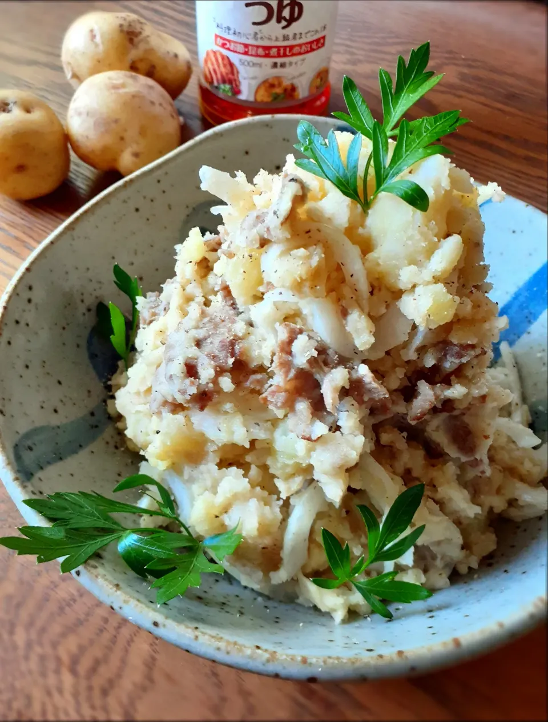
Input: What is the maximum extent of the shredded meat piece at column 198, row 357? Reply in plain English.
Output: It measures roughly 0.045 m.
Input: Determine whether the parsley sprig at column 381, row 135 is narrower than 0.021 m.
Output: no
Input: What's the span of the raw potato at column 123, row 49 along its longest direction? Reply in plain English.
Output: I make the raw potato at column 123, row 49 about 0.069 m.
